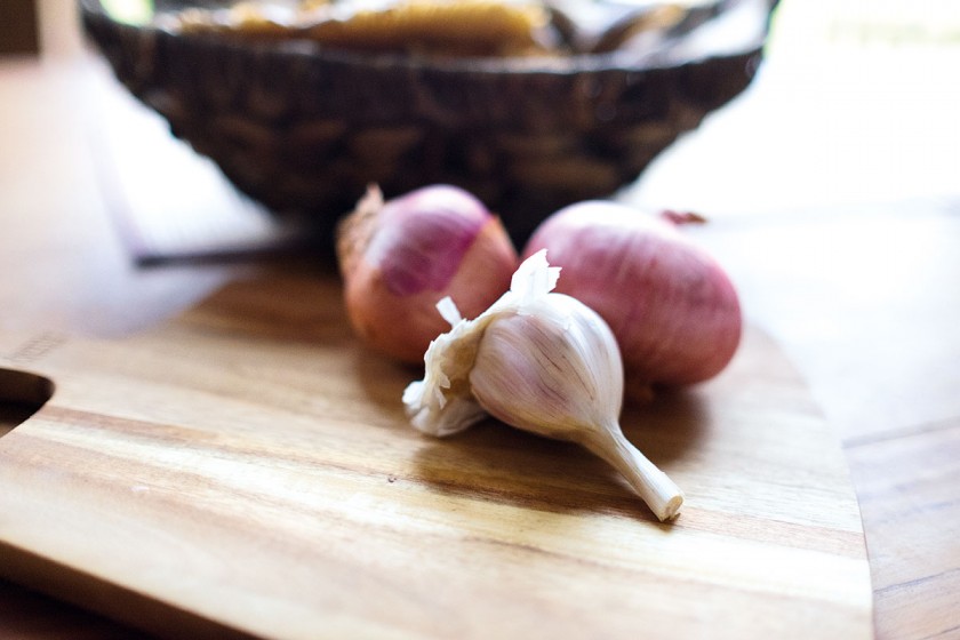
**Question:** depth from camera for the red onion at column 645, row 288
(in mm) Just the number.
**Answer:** 352

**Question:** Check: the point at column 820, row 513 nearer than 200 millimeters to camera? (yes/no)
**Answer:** no

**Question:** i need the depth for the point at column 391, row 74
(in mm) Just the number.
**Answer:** 418

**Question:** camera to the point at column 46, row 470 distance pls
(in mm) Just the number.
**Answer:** 314

